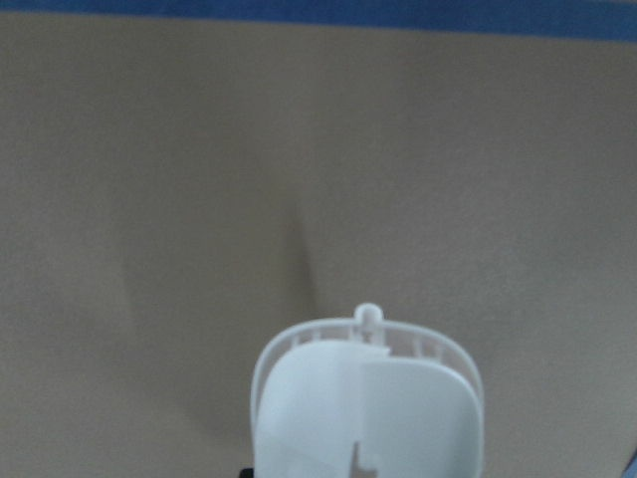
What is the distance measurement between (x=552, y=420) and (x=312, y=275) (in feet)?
0.480

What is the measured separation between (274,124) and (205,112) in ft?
0.063

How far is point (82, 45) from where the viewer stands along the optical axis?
11.5 centimetres

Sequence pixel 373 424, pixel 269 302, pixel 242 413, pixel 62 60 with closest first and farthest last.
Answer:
pixel 62 60, pixel 373 424, pixel 269 302, pixel 242 413

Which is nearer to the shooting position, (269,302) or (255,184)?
(255,184)

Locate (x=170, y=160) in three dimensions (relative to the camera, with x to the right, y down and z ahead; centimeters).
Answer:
(-4.2, -2.3, 13.1)

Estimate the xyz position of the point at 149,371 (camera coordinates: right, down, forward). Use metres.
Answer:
(-0.060, 0.047, 0.165)

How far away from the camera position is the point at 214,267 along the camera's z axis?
15.0cm

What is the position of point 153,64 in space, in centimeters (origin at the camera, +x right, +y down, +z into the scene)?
(-4.3, -4.6, 12.0)

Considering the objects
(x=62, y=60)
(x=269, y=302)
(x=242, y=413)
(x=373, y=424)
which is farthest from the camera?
(x=242, y=413)

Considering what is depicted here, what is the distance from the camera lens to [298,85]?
0.129 m

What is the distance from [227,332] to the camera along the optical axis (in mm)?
163

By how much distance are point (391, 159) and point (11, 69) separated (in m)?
0.105

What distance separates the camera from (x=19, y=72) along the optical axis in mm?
113

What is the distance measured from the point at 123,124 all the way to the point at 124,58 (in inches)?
0.68

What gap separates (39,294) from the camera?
0.143m

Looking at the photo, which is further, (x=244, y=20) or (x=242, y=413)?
(x=242, y=413)

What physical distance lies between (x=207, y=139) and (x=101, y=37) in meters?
0.036

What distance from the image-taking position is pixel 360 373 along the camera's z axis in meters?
0.137

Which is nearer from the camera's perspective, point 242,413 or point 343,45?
point 343,45

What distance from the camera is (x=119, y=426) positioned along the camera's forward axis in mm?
174

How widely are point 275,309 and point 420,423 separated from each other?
60mm

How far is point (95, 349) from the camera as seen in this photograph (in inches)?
6.14
